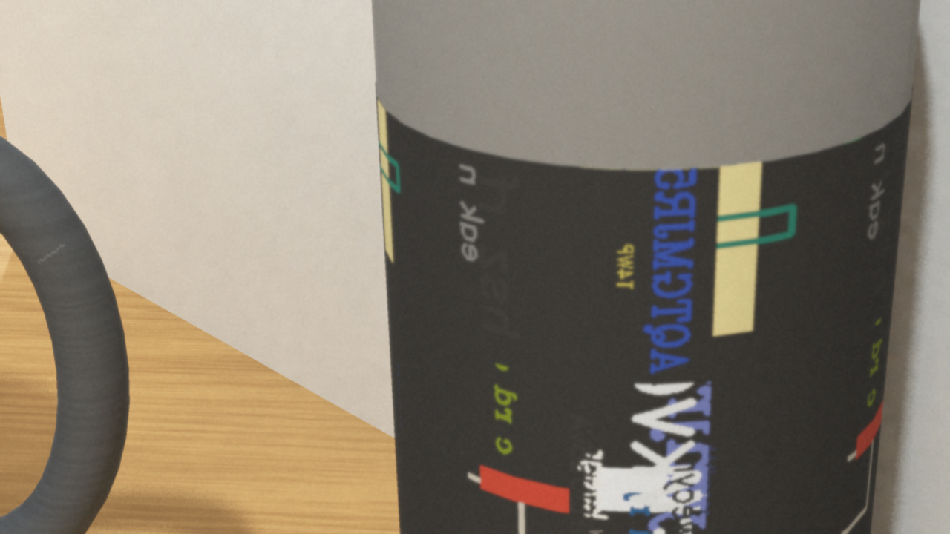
### Say the depth of the spot at (669, 107). Tell me briefly.
Somewhere near 15.3 centimeters.

### Say the depth of the spot at (184, 485). Tell me briefly.
Somewhere near 29.3 centimeters.

### Say the depth of the spot at (395, 509). Tell me briefly.
Somewhere near 28.4 centimeters.

